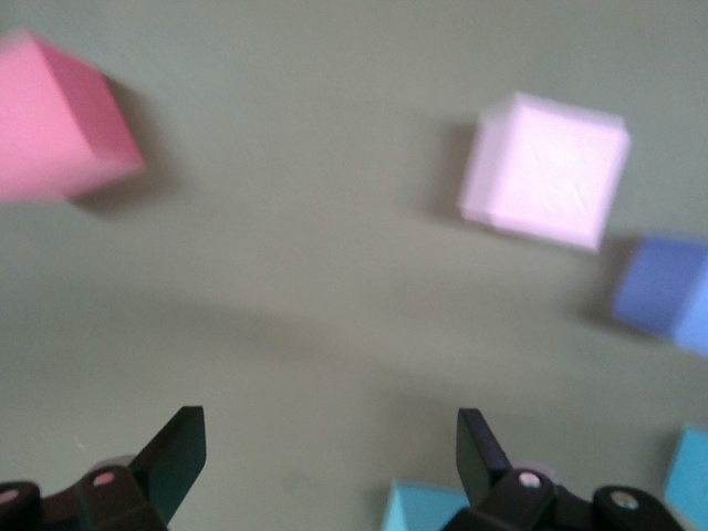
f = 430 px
### Robot self-check: advance 3 cm in gripper direction; still short of the pink block @ (68, 144)? Write 1 for yes and 0 for no.
1

### the light blue block @ (687, 486) less than 50 cm from the end effector fingertips
Write 1 for yes and 0 for no.
1

### How far above or below the gripper's pointing line is the pink block @ (68, 144) in the wrist camera image?
up by 12 cm

### What lateral offset do the fingertips have to make up to be aligned with the pink block @ (68, 144)?
left by 13 cm

